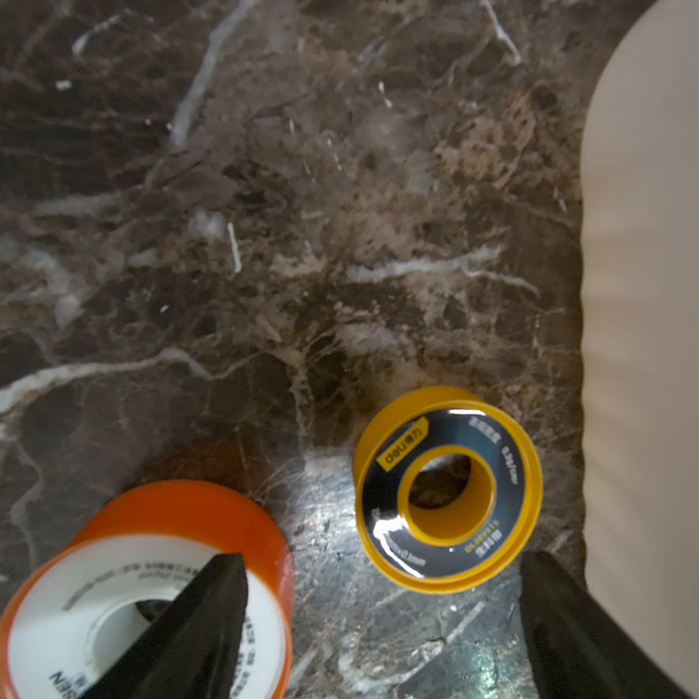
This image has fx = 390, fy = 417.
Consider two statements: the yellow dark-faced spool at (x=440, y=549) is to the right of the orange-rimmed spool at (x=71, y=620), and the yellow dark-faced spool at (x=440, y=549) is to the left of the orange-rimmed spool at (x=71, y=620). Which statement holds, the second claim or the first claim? the first claim
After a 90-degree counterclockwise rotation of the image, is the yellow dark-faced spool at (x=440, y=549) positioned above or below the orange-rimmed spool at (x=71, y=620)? above
